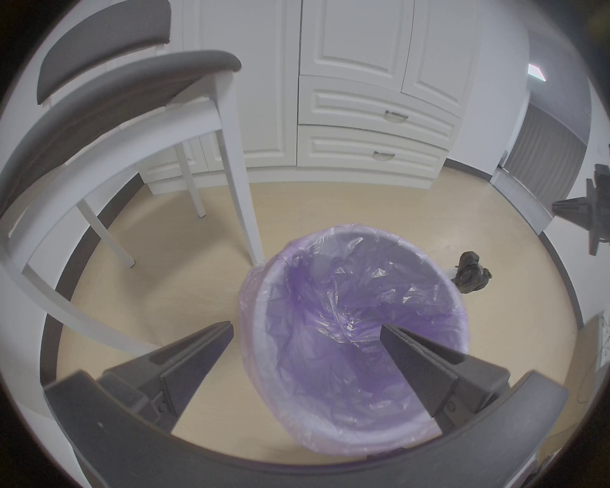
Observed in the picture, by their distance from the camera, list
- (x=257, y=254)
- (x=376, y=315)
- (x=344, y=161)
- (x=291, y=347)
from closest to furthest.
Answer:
(x=291, y=347)
(x=376, y=315)
(x=257, y=254)
(x=344, y=161)

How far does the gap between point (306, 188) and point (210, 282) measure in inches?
21.45

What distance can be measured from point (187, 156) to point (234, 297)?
25.44 inches

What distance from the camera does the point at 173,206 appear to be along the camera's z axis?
2.030 feet

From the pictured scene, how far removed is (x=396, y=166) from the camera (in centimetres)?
70.4

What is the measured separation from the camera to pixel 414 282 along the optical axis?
0.642 feet

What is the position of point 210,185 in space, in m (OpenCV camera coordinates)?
(-0.461, -0.291, 0.710)

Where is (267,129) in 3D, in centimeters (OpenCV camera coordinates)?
(-14.5, -44.9, 55.0)

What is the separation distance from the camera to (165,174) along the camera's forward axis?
1.983 ft

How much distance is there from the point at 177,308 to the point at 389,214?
0.79 metres

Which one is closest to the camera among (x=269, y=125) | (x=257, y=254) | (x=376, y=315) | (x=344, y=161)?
(x=376, y=315)

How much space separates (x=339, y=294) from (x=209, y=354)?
220mm

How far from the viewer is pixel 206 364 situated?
62 millimetres

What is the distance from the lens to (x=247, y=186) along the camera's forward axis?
0.804 ft

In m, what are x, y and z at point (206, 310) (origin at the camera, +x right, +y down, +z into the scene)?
(-0.242, 0.162, 0.352)

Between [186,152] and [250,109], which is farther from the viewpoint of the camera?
[186,152]

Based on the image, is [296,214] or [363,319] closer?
[363,319]

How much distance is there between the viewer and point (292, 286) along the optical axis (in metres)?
0.19

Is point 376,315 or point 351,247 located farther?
point 376,315

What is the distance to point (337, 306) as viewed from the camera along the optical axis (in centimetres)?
26.7

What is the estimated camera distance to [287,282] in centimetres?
18.0

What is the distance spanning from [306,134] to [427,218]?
640mm

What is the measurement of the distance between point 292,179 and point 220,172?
34.0cm
